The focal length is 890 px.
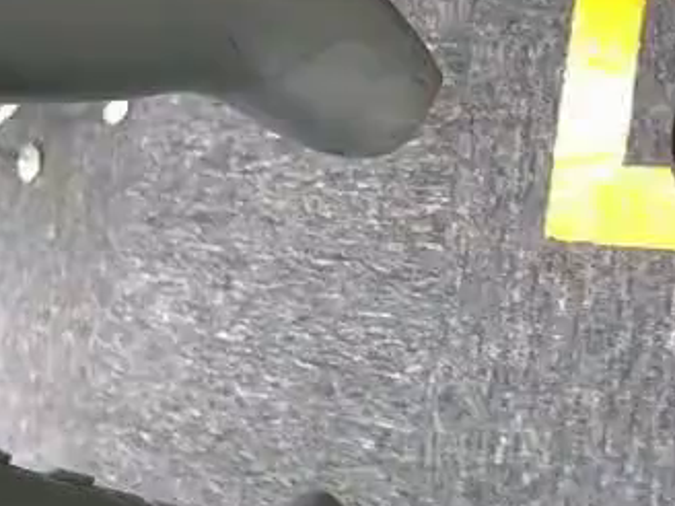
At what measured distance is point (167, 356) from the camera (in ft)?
3.574

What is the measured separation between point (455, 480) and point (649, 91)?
1.216 feet

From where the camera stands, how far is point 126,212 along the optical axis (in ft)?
3.880

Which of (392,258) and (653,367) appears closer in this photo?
(653,367)

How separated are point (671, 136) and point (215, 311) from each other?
56.4 cm

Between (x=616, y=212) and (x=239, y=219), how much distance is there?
0.463m

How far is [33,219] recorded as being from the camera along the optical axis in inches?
52.65

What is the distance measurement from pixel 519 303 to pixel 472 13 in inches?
10.98

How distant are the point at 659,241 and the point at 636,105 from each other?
114 millimetres

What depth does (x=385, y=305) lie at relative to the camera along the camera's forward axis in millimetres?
861

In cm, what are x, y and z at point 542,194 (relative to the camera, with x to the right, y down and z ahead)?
(17.6, -5.0, 75.2)

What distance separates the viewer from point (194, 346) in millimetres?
1058

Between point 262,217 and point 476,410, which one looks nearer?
point 476,410

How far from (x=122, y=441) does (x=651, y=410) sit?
2.325 ft

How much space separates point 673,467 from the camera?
636mm

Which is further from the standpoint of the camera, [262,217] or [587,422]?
[262,217]

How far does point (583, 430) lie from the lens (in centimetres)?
69.4

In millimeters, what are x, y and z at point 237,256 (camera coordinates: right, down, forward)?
(-108, 5, 1022)

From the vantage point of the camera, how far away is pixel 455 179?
0.821 metres

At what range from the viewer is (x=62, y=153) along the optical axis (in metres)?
1.302

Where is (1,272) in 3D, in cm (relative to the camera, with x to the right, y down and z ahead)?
(-49.4, 3.3, 139.0)
